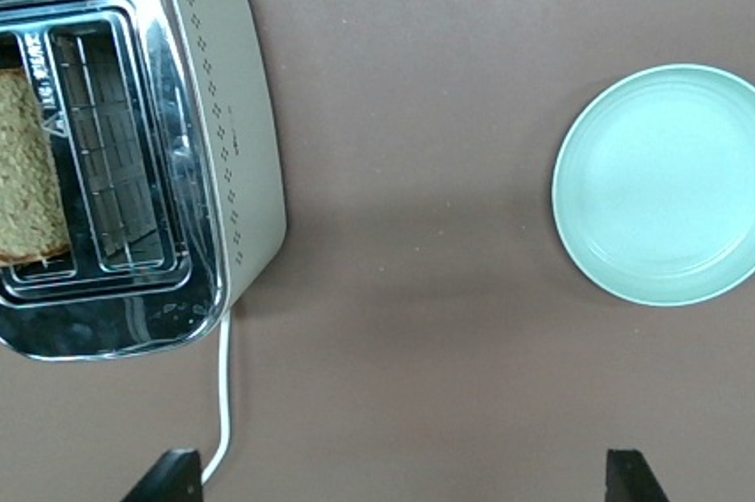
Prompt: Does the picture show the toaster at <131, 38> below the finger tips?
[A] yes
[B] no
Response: [B]

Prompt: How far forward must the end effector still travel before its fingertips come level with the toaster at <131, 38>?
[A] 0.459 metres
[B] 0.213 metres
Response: [B]

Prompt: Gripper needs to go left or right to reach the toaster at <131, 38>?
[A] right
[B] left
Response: [B]

